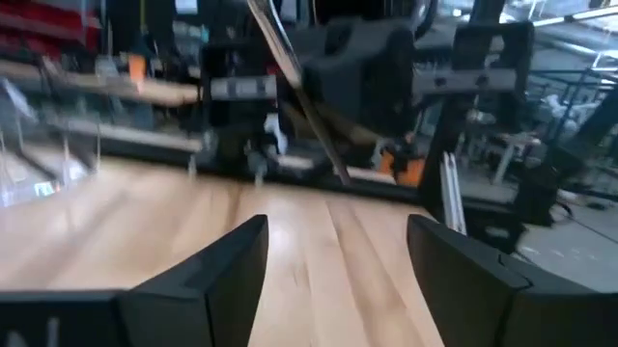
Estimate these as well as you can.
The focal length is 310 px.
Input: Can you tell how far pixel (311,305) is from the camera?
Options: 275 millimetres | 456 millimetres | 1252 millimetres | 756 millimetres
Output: 275 millimetres
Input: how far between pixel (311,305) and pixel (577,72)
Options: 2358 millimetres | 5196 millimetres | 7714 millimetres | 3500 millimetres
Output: 5196 millimetres
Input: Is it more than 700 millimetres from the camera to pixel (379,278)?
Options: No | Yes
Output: No
